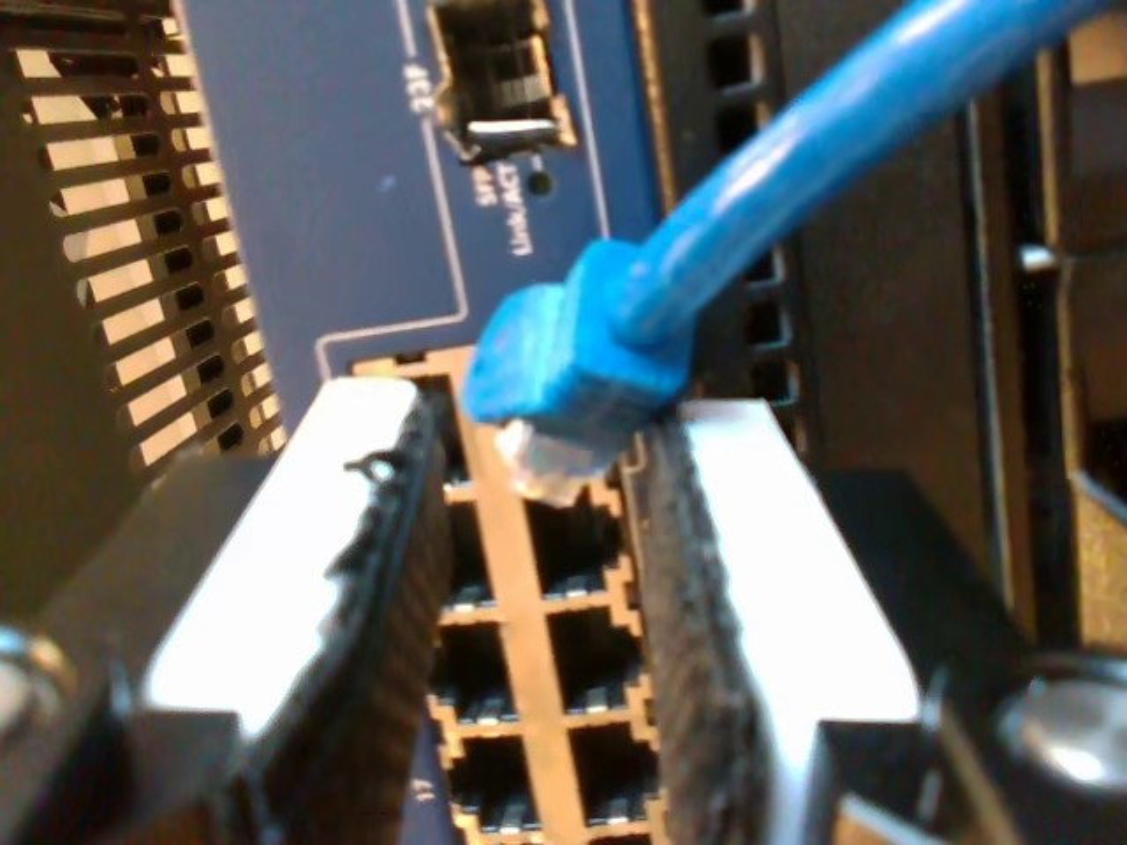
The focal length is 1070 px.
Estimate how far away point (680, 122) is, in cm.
9.3
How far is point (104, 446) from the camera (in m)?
0.347
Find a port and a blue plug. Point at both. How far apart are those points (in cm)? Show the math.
Port: pixel (502, 110), depth ≈ 10.4 cm
Blue plug: pixel (581, 360), depth ≈ 9.0 cm
Offset across the image ≈ 2.6 cm
Depth offset = 10.4 - 9.0 = 1.4 cm
Total distance = sqrt(offset across the image^2 + depth offset^2) = sqrt(2.6^2 + 1.4^2) = 3.0 cm
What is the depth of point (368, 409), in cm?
9.8
